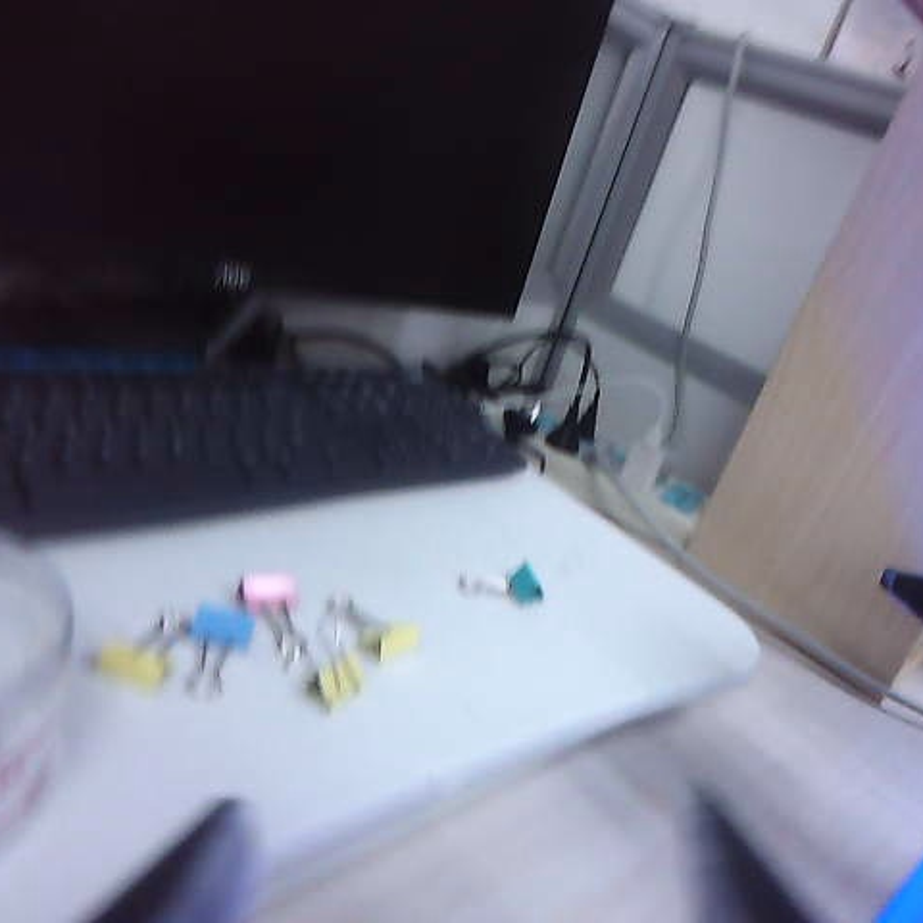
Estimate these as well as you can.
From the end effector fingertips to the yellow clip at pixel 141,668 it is 31cm.
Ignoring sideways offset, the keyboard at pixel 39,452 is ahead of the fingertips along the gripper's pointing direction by 31cm.
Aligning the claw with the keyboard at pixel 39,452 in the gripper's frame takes 24cm to the left and 12cm down.
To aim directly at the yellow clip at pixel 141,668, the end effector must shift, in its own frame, down.
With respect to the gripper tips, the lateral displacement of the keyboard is 24cm to the left.
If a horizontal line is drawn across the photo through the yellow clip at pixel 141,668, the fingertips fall below it.
